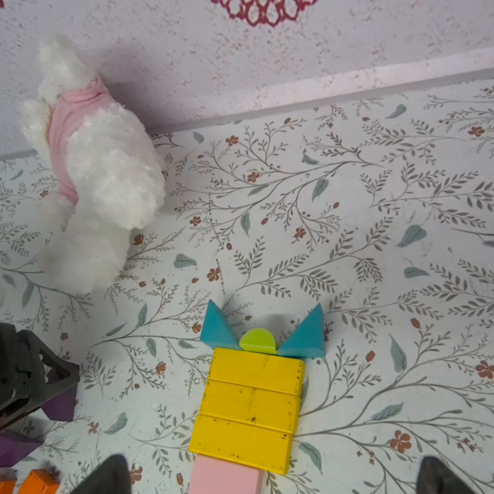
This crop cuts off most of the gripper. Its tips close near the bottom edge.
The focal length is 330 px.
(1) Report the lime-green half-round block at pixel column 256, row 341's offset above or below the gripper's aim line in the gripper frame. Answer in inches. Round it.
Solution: Down by 3 in.
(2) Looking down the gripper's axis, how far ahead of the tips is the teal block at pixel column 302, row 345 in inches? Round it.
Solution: 7 in.
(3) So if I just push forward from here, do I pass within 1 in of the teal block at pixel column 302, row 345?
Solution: No.
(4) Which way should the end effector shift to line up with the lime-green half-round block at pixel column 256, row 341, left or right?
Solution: Left.
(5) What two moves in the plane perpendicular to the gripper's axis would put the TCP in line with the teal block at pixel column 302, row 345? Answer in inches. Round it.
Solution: Right by 1 in / down by 3 in.
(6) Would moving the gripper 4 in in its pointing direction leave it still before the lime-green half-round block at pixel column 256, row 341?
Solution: Yes.
